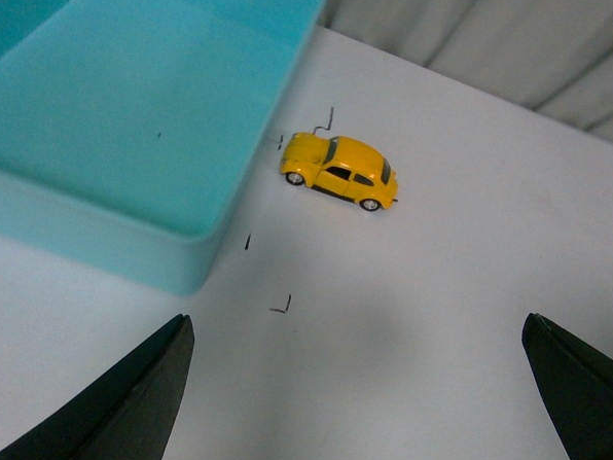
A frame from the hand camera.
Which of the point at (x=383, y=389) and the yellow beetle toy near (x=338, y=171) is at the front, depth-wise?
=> That would be the point at (x=383, y=389).
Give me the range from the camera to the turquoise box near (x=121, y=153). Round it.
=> Maybe 32 centimetres.
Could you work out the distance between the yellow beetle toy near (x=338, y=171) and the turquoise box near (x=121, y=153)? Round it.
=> Close to 17 centimetres.
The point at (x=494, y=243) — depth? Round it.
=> Roughly 39 centimetres.
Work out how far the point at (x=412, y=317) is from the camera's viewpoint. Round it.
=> It's about 32 centimetres away.
